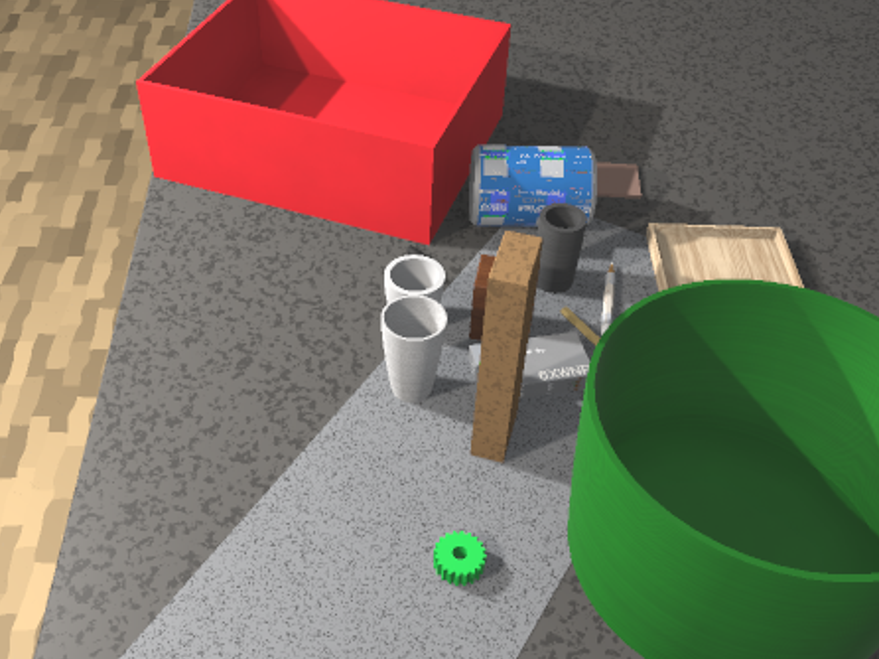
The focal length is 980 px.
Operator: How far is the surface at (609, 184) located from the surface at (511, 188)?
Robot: 147 mm
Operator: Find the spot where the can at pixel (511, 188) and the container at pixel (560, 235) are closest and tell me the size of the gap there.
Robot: 33 mm
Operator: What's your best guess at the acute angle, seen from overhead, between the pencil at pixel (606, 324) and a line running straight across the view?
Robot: 80 degrees
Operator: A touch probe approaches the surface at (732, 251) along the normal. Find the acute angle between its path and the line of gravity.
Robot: 0 degrees
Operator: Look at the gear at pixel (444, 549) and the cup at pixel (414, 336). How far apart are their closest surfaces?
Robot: 126 mm
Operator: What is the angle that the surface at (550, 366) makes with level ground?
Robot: 0 degrees
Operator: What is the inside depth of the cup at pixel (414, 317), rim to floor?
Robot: 70 mm
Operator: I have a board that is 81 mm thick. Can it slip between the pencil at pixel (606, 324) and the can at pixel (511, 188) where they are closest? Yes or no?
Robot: no
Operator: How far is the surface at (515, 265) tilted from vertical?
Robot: 90 degrees
